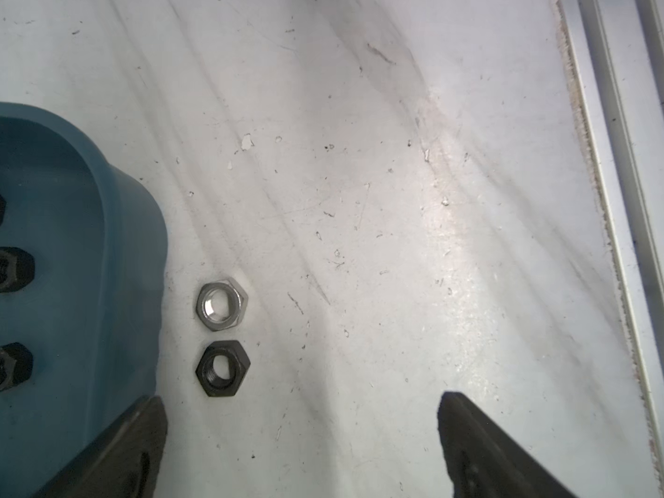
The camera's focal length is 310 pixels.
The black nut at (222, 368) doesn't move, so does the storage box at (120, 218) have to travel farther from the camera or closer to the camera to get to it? Farther
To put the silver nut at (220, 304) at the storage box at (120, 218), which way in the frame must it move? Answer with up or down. Up
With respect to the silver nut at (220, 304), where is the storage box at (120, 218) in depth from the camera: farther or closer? Closer
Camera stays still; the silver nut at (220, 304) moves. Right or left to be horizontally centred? Right
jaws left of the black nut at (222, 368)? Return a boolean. False
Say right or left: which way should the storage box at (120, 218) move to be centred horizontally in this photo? Right
